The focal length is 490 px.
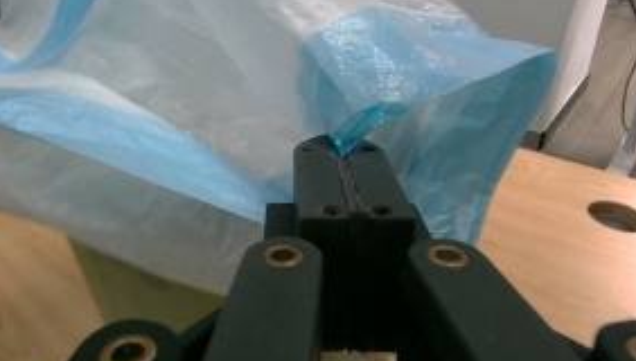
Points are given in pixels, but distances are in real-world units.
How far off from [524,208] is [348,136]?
1.368 feet

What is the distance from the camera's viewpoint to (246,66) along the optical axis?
154 millimetres

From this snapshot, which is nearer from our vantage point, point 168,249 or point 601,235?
point 168,249

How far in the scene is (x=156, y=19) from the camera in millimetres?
168

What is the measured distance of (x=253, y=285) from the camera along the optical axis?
0.064 metres

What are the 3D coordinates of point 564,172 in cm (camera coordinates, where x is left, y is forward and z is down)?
(-26.5, 54.1, -1.0)

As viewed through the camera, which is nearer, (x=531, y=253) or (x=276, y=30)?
(x=276, y=30)

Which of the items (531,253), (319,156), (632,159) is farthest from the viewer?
(632,159)

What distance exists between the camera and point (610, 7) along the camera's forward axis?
12.239ft

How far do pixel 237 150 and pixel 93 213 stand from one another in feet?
0.149

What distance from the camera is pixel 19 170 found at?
141 millimetres

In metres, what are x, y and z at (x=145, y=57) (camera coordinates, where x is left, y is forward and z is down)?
(0.061, 0.167, -0.043)

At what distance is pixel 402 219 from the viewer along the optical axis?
0.078 metres

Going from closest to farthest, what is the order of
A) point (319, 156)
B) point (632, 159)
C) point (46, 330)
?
1. point (319, 156)
2. point (46, 330)
3. point (632, 159)

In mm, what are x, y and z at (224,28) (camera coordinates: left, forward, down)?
(31, 159, -51)

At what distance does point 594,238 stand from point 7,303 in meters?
0.488

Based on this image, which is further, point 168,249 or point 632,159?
point 632,159

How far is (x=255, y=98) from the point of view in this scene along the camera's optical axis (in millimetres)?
153

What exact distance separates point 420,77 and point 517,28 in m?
1.821

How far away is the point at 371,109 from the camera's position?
0.365 ft

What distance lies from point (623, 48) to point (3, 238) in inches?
131.25

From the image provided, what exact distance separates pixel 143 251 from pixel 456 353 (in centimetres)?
10.4

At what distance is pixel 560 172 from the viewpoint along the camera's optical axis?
1.776 ft
